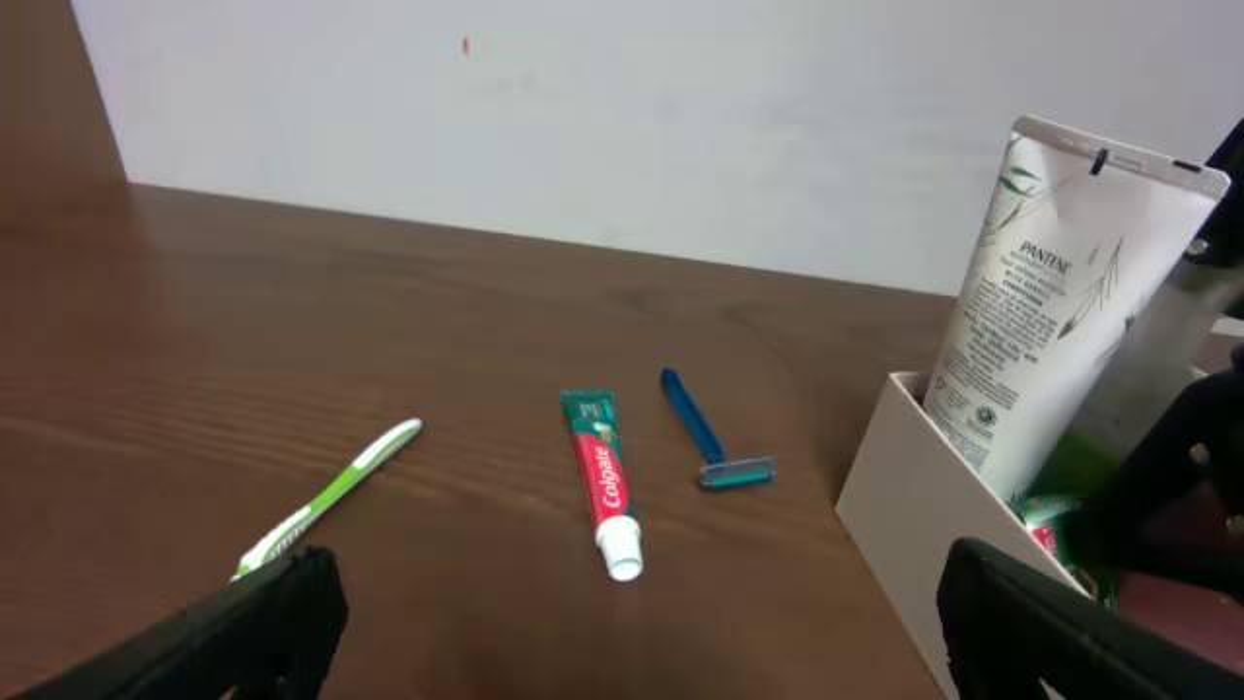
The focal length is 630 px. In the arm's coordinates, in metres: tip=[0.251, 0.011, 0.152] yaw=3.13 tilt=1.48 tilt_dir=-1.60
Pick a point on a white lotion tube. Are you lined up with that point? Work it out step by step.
White lotion tube: pixel (1099, 205)
Spot straight below the gripper: below the picture
Error right in the picture ≈ 0.154 m
Error up in the picture ≈ 0.139 m
Picture right, in the arm's axes = (cos(yaw), sin(yaw)) = (cos(3.13), sin(3.13)) = (-1.000, 0.012)
Picture up, in the arm's axes = (-sin(yaw), cos(yaw)) = (-0.012, -1.000)
Move = error right * picture right + error up * picture up = 0.154 * (-1.000, 0.012) + 0.139 * (-0.012, -1.000) = (-0.156, -0.137) m
Goal = tip + move = (0.251, 0.011) + (-0.156, -0.137) = (0.095, -0.126) m
Distance to move = sqrt((-0.156)^2 + (-0.137)^2) = 0.208 m
Lined up (within 0.02 m)? 0.208 >= 0.02, so no
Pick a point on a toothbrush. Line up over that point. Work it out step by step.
Toothbrush: pixel (282, 535)
Spot straight below the gripper: below the picture
Error right in the picture ≈ -0.139 m
Error up in the picture ≈ 0.138 m
Picture right, in the arm's axes = (cos(yaw), sin(yaw)) = (cos(3.13), sin(3.13)) = (-1.000, 0.012)
Picture up, in the arm's axes = (-sin(yaw), cos(yaw)) = (-0.012, -1.000)
Move = error right * picture right + error up * picture up = -0.139 * (-1.000, 0.012) + 0.138 * (-0.012, -1.000) = (0.137, -0.140) m
Goal = tip + move = (0.251, 0.011) + (0.137, -0.140) = (0.388, -0.129) m
Distance to move = sqrt(0.137^2 + (-0.140)^2) = 0.196 m
Lined up before the move (within 0.02 m)? 0.196 >= 0.02, so no
